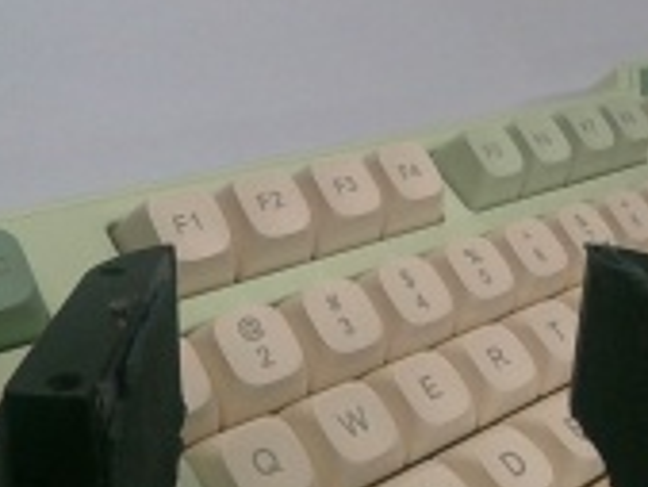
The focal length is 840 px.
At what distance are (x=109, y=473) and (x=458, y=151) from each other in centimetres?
14.8

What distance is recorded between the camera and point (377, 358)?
155mm

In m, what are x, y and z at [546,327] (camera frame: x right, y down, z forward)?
(0.046, 0.018, 0.173)

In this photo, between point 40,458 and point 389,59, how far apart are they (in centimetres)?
24.8

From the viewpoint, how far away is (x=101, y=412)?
0.07m

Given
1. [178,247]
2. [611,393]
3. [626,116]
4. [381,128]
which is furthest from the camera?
[381,128]

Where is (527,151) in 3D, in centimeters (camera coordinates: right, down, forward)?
(5.0, -2.2, 21.0)

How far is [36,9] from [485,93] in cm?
15.3

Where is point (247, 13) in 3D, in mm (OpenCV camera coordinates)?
(-26, -78, 288)

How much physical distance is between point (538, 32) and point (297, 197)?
22.4cm

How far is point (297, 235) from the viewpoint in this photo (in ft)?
0.53

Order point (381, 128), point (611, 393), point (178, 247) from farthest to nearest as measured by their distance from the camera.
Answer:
point (381, 128) > point (178, 247) > point (611, 393)

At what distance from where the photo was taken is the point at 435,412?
148 millimetres

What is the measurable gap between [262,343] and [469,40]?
0.22 metres

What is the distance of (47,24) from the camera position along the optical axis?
0.810 feet

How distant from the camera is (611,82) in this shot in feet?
0.92

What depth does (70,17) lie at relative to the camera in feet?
0.83

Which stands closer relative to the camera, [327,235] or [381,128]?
[327,235]

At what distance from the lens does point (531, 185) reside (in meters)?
0.21

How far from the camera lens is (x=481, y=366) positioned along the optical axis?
159mm

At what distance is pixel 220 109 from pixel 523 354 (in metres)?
0.12

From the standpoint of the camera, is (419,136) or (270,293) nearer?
(270,293)

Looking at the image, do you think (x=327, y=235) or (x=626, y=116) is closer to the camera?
(x=327, y=235)
